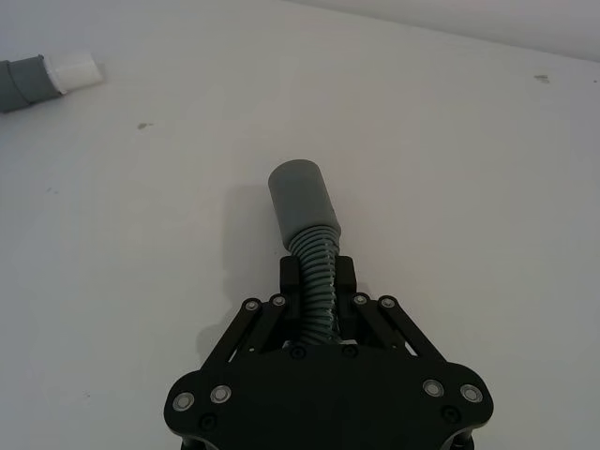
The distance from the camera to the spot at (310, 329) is 0.15 m.
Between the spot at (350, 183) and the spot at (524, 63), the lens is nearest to the spot at (350, 183).
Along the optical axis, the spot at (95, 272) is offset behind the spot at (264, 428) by 0.08 m.
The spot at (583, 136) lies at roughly 0.23 m from the camera.
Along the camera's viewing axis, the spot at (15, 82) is 0.22 m out.
